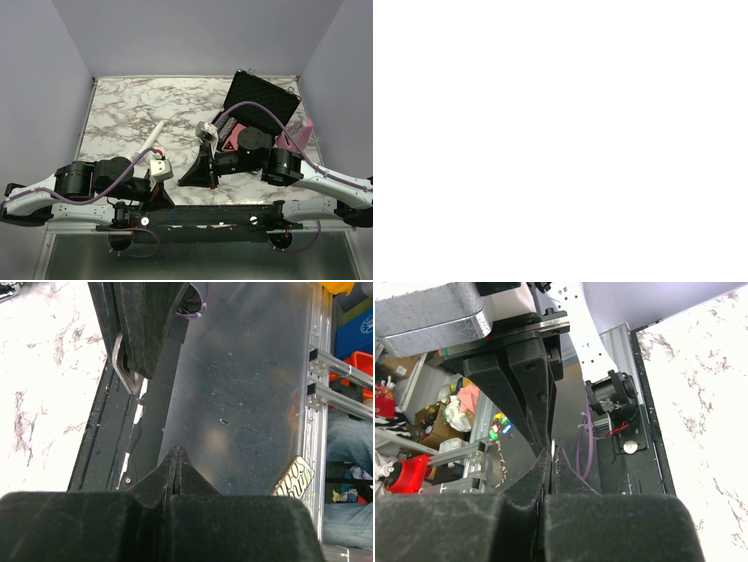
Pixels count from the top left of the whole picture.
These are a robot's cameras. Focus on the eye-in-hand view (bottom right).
In this image, the depth of point <401, 382> is roughly one hundred eighty-nine centimetres.
The camera sees point <607, 468> at a depth of fifty-two centimetres.
The picture puts point <540, 325> at a depth of fourteen centimetres.
